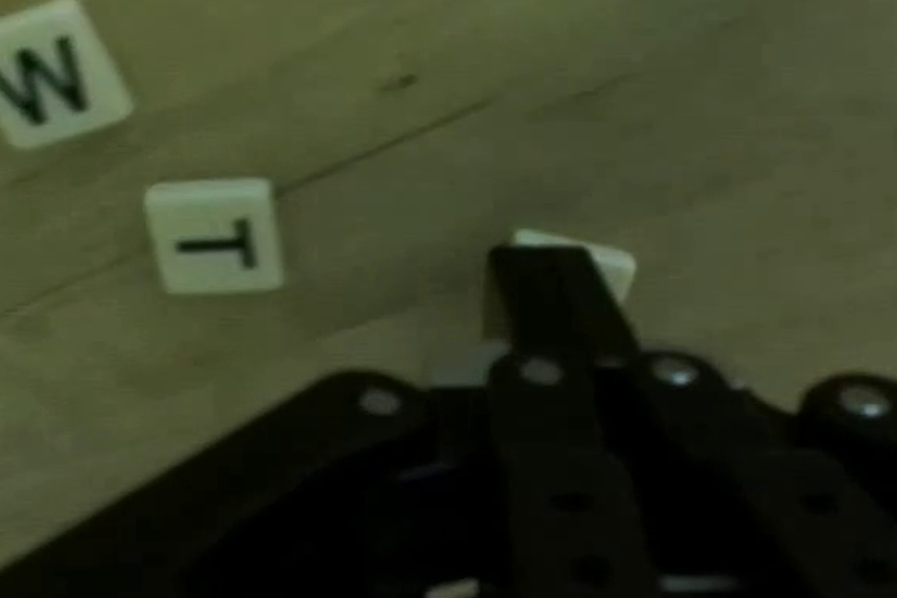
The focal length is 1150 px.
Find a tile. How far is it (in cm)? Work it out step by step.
Pixel: (36, 60)
Edges: (12, 14), (74, 137)
Apparent span = √((74 - 12)² + (137 - 14)²) = 138 px
Actual span ≈ 1.9 cm
Depth = focal length · actual span / apparent span = 1150 · 1.9 / 138 = 15.8 cm
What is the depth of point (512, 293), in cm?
15.1
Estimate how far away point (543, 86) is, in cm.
15.9
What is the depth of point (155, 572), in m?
0.09
